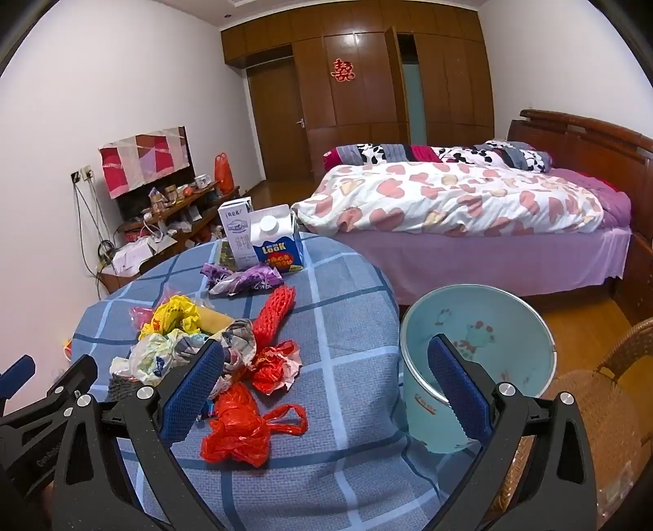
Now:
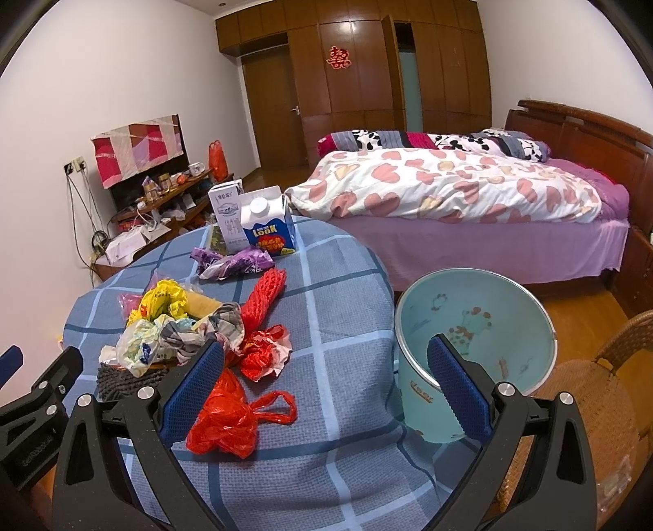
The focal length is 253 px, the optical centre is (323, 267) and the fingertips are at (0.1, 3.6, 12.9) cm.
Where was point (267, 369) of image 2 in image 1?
[279, 383]
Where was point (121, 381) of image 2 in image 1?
[133, 391]
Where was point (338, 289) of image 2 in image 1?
[347, 305]
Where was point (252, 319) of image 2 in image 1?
[264, 335]
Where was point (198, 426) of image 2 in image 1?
[214, 436]
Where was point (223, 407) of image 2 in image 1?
[239, 419]
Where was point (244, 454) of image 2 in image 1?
[257, 462]
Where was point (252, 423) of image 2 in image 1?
[265, 434]
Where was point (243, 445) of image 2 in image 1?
[257, 454]
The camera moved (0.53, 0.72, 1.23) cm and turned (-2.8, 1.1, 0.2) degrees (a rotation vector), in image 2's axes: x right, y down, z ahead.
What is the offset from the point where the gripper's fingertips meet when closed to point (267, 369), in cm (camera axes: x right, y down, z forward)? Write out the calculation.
Same point in image 1: (279, 383)
Lens distortion: small
Without the rotation = (279, 383) rotated by (2.8, -1.1, -0.2) degrees = (275, 369)
Shift in x = 275 - 267 = 8 px, too small to triangulate
Estimated depth ≈ 21.6 cm
Right of the camera ≈ -5.1 cm
Down from the camera ≈ 9.4 cm
From the fingertips = (right, down, depth) - fingertips = (-5.1, 9.4, 21.6) - (0.1, 3.6, 12.9) = (-5.2, 5.8, 8.7) cm
Between the fingers? no
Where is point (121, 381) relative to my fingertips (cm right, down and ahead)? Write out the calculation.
Same point in image 1: (133, 391)
Lens distortion: too large to triangulate
Estimated depth ≈ 19.6 cm
Right of the camera ≈ -23.0 cm
Down from the camera ≈ 13.0 cm
From the fingertips = (right, down, depth) - fingertips = (-23.0, 13.0, 19.6) - (0.1, 3.6, 12.9) = (-23.1, 9.4, 6.7) cm
Between the fingers? no
